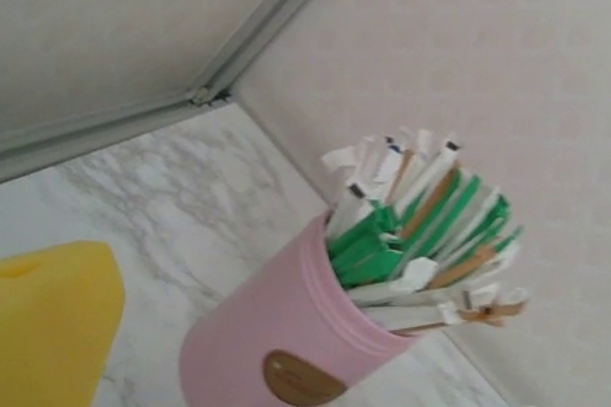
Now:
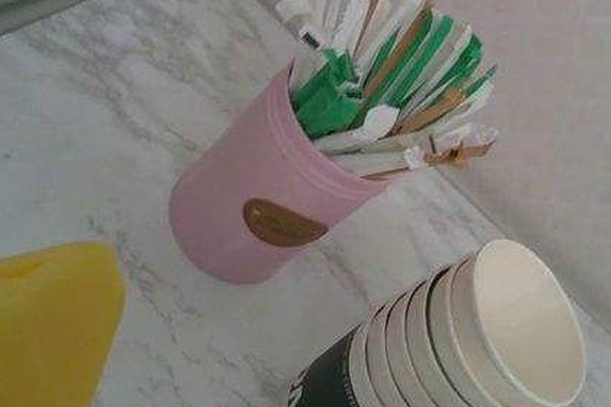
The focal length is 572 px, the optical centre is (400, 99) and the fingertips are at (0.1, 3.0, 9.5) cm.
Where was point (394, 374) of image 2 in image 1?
out of view
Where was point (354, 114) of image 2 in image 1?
[393, 265]
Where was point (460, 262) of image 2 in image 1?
out of view
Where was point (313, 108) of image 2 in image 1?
[351, 257]
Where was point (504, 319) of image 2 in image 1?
out of view
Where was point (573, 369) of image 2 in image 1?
out of view
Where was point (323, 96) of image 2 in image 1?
[363, 246]
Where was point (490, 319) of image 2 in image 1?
out of view
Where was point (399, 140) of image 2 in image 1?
[431, 294]
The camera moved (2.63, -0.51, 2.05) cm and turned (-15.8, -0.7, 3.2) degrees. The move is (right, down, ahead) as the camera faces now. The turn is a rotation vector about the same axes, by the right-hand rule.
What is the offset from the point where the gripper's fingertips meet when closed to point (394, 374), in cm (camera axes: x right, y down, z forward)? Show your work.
Match in image 1: out of view, so can't triangulate
Depth by eye ≈ 30.7 cm
Right of the camera = (x − centre x) × depth / focal length = (394 − 400) × 30.7 / 572 = -0.3 cm
Down from the camera = (y − centre y) × depth / focal length = (374 − 99) × 30.7 / 572 = 14.8 cm
From the fingertips = (right, down, depth) − fingertips = (-0.3, 14.8, 30.7) − (0.1, 3.0, 9.5) = (-0.4, 11.8, 21.2) cm
Is that point where the fingertips would close? no
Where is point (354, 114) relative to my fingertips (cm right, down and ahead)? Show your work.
Match in image 1: (393, 265)
Lens distortion: small
With the camera's turn undone = (393, 265) rotated by (15.8, 0.7, -3.2) degrees = (405, 103)
Disparity in x = 405 − 354 = 51 px
Pixels from centre = 405 − 400 = 5 px
Depth = (focal length × move right − pixels from centre × move ahead) / disparity = (572 × 2.63 − 5 × 2.05) / 51 = (1504.36 − 10.25) / 51 = 1494.11 / 51 = 29.3 cm
Right of the camera = (x − centre x) × depth / focal length = (354 − 400) × 29.3 / 572 = -2.4 cm
Down from the camera = (y − centre y) × depth / focal length = (114 − 99) × 29.3 / 572 = 0.8 cm
From the fingertips = (right, down, depth) − fingertips = (-2.4, 0.8, 29.3) − (0.1, 3.0, 9.5) = (-2.5, -2.2, 19.8) cm
Is that point where the fingertips would close? no
